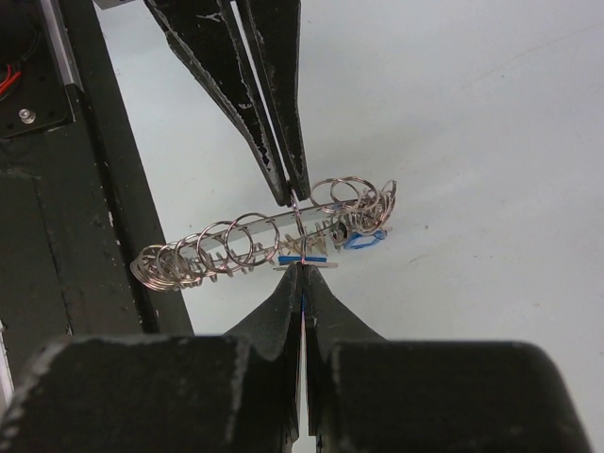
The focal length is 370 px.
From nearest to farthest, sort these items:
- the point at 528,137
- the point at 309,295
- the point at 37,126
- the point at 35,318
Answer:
the point at 309,295 < the point at 35,318 < the point at 37,126 < the point at 528,137

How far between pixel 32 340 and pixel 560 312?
511 mm

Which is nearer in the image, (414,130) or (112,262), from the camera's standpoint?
(112,262)

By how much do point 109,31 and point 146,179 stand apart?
0.575 feet

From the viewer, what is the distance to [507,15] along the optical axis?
0.429 meters

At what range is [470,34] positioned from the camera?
0.422 metres

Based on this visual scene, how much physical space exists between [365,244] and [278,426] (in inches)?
12.13

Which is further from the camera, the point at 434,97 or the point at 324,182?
the point at 434,97

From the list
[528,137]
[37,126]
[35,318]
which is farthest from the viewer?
[528,137]

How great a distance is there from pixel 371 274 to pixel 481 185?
156 mm

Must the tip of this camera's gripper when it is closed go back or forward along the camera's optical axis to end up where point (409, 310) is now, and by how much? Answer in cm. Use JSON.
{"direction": "forward", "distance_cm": 21.4}

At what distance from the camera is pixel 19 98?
0.370 m

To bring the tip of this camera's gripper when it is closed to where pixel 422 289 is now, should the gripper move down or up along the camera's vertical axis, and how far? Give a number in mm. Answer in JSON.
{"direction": "down", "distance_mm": 44}

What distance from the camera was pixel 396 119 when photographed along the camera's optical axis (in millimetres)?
399

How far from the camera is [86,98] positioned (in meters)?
0.384

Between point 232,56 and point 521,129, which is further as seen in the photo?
point 521,129

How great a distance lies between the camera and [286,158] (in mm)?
141

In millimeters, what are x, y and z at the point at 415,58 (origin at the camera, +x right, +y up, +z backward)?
(123, 191, -413)

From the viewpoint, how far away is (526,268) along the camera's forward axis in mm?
379

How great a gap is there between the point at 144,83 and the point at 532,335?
47.6cm

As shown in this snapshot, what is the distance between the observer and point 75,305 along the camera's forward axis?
0.341 metres

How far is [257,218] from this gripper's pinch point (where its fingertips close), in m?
0.222

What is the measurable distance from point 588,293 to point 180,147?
0.445 m

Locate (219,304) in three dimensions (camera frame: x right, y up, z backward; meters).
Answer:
(-0.083, -0.072, -0.353)

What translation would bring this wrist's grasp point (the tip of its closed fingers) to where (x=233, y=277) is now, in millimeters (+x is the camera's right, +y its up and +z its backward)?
(-69, -30, -206)

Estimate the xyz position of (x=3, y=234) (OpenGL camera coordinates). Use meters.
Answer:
(-0.288, -0.005, -0.347)

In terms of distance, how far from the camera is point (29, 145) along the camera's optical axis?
1.190ft
